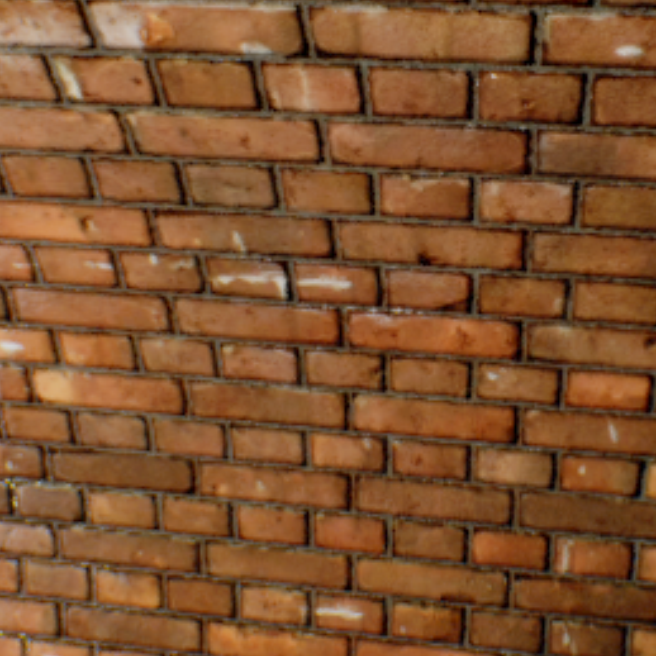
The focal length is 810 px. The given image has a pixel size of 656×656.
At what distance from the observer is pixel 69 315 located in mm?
1586

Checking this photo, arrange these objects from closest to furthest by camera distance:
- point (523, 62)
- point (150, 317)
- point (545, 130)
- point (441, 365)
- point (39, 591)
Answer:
1. point (523, 62)
2. point (545, 130)
3. point (441, 365)
4. point (150, 317)
5. point (39, 591)

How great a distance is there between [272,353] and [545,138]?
66 cm

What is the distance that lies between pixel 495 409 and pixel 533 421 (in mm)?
72

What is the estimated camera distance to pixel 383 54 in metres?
1.07

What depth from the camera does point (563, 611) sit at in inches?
64.7

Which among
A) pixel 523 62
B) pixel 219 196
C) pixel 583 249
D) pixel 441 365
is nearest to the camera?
pixel 523 62

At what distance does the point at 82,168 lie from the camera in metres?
1.36

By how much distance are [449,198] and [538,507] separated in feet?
2.18

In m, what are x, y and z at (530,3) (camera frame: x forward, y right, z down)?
(0.95, 0.26, -0.41)

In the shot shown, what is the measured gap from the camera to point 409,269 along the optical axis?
1.34 m

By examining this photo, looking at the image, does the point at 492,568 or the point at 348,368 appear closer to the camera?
the point at 348,368

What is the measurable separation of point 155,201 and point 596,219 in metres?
0.71

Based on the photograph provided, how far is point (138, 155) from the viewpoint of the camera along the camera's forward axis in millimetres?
1311

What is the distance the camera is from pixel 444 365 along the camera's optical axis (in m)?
1.45

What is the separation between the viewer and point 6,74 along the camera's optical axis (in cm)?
125

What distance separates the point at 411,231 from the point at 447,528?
64 cm

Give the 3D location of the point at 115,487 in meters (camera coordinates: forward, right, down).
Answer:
(1.79, -0.41, 0.30)

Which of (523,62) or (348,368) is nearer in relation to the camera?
(523,62)

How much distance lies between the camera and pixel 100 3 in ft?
3.64

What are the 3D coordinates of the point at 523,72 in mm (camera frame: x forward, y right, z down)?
(1035, 266, -348)

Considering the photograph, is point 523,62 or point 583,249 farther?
point 583,249

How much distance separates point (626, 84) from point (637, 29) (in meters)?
0.09
